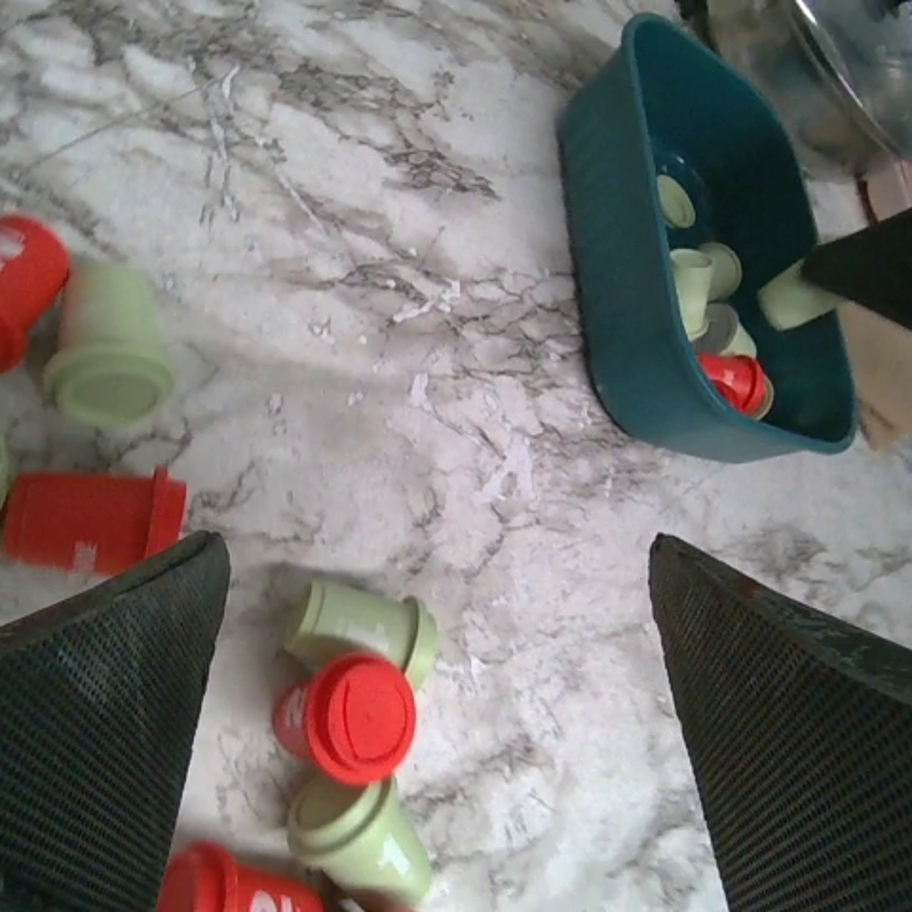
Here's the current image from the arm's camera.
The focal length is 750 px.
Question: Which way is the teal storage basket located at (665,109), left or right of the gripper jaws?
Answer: Pretty sure it's right.

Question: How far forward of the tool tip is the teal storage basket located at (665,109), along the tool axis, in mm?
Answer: That'd be 383 mm.

